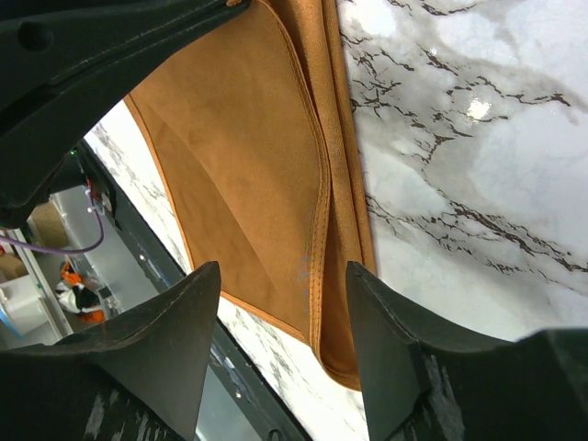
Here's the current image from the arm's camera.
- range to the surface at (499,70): 4.5 in.
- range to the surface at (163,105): 10.6 in.
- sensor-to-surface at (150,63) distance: 5.3 in.
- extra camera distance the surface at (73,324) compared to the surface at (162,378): 74.2 in.
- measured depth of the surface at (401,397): 2.8 in.
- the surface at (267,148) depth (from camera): 8.0 in.
